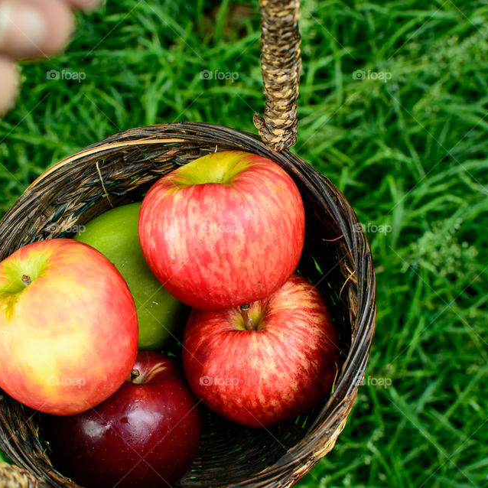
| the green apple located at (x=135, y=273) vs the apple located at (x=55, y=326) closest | The apple |
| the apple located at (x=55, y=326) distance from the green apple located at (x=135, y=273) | 75 millimeters |
